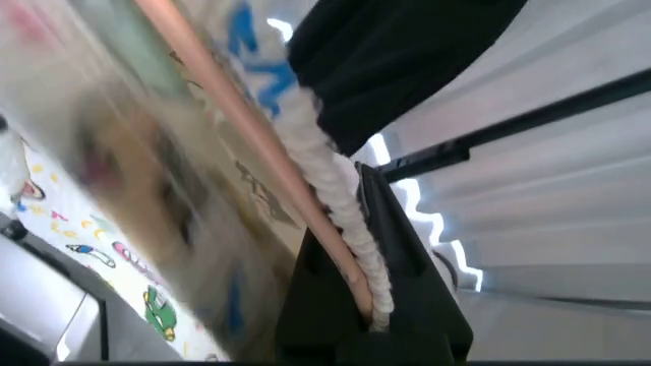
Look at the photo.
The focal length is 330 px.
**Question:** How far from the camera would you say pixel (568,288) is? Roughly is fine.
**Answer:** 117 centimeters.

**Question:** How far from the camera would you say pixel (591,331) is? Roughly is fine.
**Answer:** 105 centimeters.

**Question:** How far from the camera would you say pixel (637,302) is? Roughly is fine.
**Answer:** 103 centimeters.

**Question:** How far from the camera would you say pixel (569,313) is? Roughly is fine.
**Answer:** 113 centimeters.

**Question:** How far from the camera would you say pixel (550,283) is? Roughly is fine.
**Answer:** 121 centimeters.

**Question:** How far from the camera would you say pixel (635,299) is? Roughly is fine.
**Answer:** 104 centimeters.

